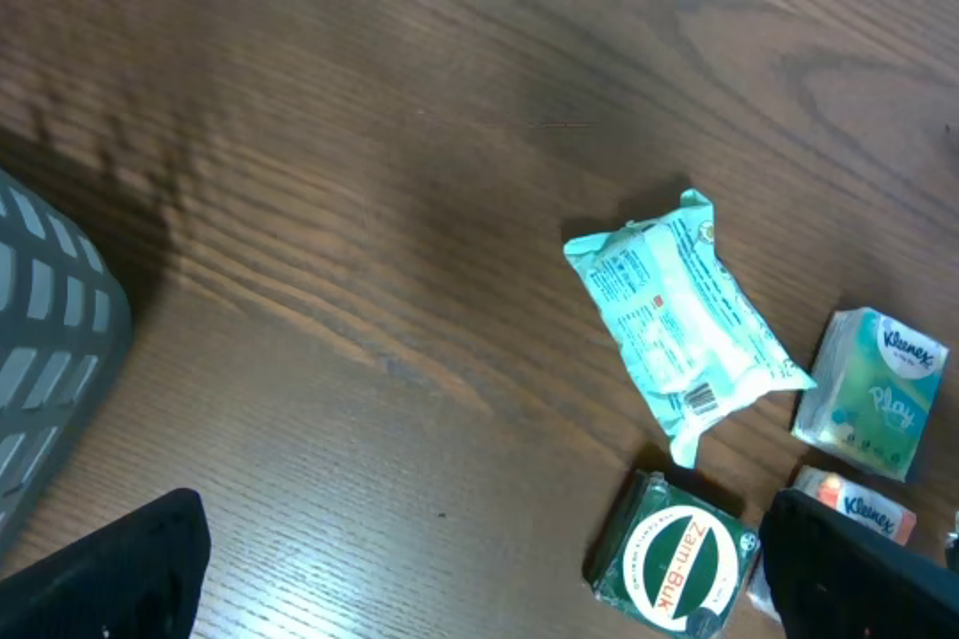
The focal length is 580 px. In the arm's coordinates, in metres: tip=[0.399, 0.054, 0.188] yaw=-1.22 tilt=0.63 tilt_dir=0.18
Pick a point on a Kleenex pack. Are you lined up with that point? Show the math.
Kleenex pack: at (879, 362)
Spot straight below the gripper: (430, 451)
Gap right in the image: about 0.222 m
Gap up in the image: about 0.045 m
Image right, in the arm's axes = (cos(yaw), sin(yaw)) = (cos(-1.22), sin(-1.22)) = (0.344, -0.939)
Image up, in the arm's axes = (-sin(yaw), cos(yaw)) = (0.939, 0.344)
Move = gap right * image right + gap up * image up = 0.222 * (0.344, -0.939) + 0.045 * (0.939, 0.344) = (0.119, -0.193) m
Target = tip + move = (0.399, 0.054) + (0.119, -0.193) = (0.518, -0.139) m
Distance to move = sqrt(0.119^2 + (-0.193)^2) = 0.227 m
Lined up (within 0.02 m)? 0.227 >= 0.02, so no
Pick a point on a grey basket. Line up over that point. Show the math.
Grey basket: at (20, 327)
Spot straight below the gripper: (430, 451)
Gap right in the image: about -0.133 m
Gap up in the image: about 0.043 m
Image right, in the arm's axes = (cos(yaw), sin(yaw)) = (cos(-1.22), sin(-1.22)) = (0.344, -0.939)
Image up, in the arm's axes = (-sin(yaw), cos(yaw)) = (0.939, 0.344)
Move = gap right * image right + gap up * image up = -0.133 * (0.344, -0.939) + 0.043 * (0.939, 0.344) = (-0.005, 0.140) m
Target = tip + move = (0.399, 0.054) + (-0.005, 0.140) = (0.394, 0.194) m
Distance to move = sqrt((-0.005)^2 + 0.140^2) = 0.140 m
Lined up already (within 0.02 m)? 0.140 >= 0.02, so no
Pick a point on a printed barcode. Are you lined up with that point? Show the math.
Printed barcode: at (698, 398)
Spot straight below the gripper: (430, 451)
Gap right in the image: about 0.125 m
Gap up in the image: about 0.027 m
Image right, in the arm's axes = (cos(yaw), sin(yaw)) = (cos(-1.22), sin(-1.22)) = (0.344, -0.939)
Image up, in the arm's axes = (-sin(yaw), cos(yaw)) = (0.939, 0.344)
Move = gap right * image right + gap up * image up = 0.125 * (0.344, -0.939) + 0.027 * (0.939, 0.344) = (0.068, -0.108) m
Target = tip + move = (0.399, 0.054) + (0.068, -0.108) = (0.467, -0.054) m
Distance to move = sqrt(0.068^2 + (-0.108)^2) = 0.128 m
Lined up (within 0.02 m)? 0.128 >= 0.02, so no
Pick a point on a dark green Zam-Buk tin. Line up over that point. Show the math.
Dark green Zam-Buk tin: at (679, 551)
Spot straight below the gripper: (430, 451)
Gap right in the image: about 0.116 m
Gap up in the image: about -0.044 m
Image right, in the arm's axes = (cos(yaw), sin(yaw)) = (cos(-1.22), sin(-1.22)) = (0.344, -0.939)
Image up, in the arm's axes = (-sin(yaw), cos(yaw)) = (0.939, 0.344)
Move = gap right * image right + gap up * image up = 0.116 * (0.344, -0.939) + (-0.044) * (0.939, 0.344) = (-0.001, -0.124) m
Target = tip + move = (0.399, 0.054) + (-0.001, -0.124) = (0.398, -0.070) m
Distance to move = sqrt((-0.001)^2 + (-0.124)^2) = 0.124 m
Lined up already (within 0.02 m)? 0.124 >= 0.02, so no
